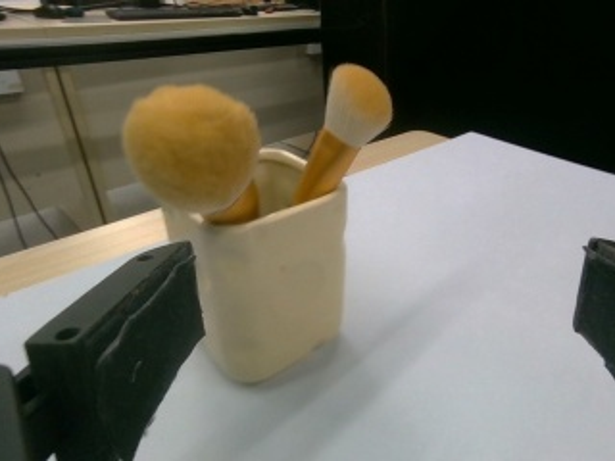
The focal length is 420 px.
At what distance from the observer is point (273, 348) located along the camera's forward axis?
9.08 inches

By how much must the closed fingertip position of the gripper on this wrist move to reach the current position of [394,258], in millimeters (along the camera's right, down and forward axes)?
(54, 16, 236)

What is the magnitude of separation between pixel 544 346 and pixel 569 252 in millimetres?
131

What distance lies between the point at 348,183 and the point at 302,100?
142.1cm

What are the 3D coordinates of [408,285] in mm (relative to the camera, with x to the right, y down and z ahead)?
(79, 42, 318)

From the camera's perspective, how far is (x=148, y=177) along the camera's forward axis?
0.140 meters

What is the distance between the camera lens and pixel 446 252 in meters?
0.353

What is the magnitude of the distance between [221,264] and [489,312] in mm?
199

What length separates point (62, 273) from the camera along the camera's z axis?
14.69 inches

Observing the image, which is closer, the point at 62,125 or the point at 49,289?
the point at 49,289

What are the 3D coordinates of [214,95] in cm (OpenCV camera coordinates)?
(-3.1, -4.5, 14.2)

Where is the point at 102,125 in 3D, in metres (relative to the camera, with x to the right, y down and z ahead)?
(-0.618, -0.319, 1.325)

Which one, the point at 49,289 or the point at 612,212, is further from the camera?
the point at 612,212

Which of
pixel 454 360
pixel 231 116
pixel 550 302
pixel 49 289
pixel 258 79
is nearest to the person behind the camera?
pixel 231 116

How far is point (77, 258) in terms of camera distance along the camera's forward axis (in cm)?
39.1

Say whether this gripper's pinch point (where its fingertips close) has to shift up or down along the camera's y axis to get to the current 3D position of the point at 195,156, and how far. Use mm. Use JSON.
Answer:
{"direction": "up", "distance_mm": 31}

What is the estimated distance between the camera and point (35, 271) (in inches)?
14.85

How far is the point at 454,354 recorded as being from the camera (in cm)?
25.7

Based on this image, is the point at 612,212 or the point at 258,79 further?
the point at 258,79

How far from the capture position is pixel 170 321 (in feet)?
0.275

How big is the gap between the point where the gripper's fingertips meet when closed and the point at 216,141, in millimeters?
66

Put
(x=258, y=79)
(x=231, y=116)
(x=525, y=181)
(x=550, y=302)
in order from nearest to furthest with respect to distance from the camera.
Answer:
(x=231, y=116)
(x=550, y=302)
(x=525, y=181)
(x=258, y=79)

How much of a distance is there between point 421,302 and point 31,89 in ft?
4.144

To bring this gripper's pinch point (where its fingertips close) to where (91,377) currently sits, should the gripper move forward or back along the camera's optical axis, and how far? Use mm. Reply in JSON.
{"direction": "back", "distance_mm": 50}

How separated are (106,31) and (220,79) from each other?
402 mm

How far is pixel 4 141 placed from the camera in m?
1.167

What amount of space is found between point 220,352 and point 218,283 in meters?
0.053
